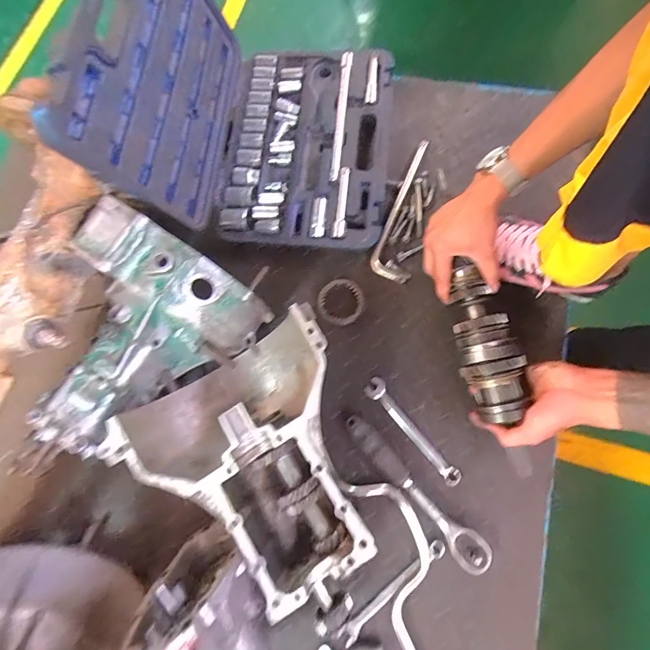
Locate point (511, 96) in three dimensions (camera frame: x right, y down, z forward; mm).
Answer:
(322, -395, 619)

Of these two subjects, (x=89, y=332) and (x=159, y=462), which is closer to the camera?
(x=159, y=462)

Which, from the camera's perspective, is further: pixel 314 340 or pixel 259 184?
pixel 259 184

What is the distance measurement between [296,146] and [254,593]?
646mm

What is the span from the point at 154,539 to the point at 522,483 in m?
0.532

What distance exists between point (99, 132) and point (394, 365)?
19.69 inches

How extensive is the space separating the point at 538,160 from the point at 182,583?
2.241ft

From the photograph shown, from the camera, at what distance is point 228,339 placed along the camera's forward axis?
0.572m

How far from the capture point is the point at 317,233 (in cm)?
60.2

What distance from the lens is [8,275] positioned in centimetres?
52.6

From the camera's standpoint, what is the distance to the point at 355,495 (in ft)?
1.831

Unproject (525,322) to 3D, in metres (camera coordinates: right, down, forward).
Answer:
(0.305, -0.007, 0.578)

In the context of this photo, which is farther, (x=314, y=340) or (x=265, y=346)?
(x=265, y=346)

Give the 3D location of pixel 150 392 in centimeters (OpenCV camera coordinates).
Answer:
(-25.8, 9.6, 59.8)

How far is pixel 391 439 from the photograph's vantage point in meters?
0.579

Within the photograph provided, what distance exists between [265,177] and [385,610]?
2.133 ft

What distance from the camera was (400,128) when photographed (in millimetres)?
634

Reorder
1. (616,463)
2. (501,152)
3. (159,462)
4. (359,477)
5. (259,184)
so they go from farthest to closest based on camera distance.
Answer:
1. (616,463)
2. (259,184)
3. (359,477)
4. (159,462)
5. (501,152)

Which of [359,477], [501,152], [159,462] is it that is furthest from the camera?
[359,477]

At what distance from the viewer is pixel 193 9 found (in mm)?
556

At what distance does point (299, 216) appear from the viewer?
2.070ft

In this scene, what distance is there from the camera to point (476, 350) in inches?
19.53

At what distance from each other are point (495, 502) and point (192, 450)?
0.424m
